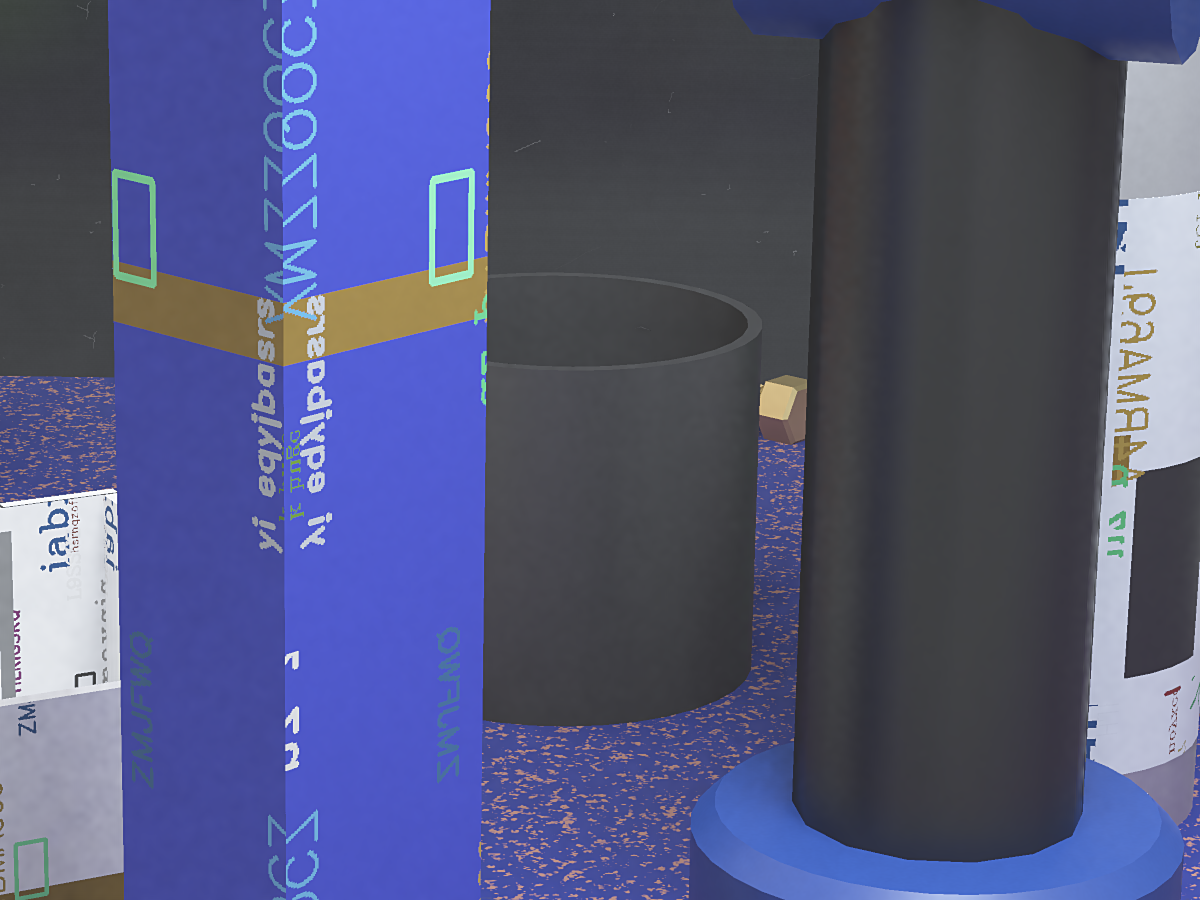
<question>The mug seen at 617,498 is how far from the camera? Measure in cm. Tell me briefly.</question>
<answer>Estimated at 74.0 cm.</answer>
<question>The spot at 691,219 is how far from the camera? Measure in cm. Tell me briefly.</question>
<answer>Estimated at 122.1 cm.</answer>
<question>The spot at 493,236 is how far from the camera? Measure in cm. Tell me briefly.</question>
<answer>Estimated at 122.1 cm.</answer>
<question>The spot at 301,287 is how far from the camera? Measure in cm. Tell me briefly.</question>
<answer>Estimated at 49.9 cm.</answer>
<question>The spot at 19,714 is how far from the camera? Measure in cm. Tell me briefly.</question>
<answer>Estimated at 58.1 cm.</answer>
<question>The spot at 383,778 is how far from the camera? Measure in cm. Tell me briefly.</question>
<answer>Estimated at 53.1 cm.</answer>
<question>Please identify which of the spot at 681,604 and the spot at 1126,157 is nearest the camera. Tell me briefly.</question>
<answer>The nearer one is the spot at 1126,157.</answer>
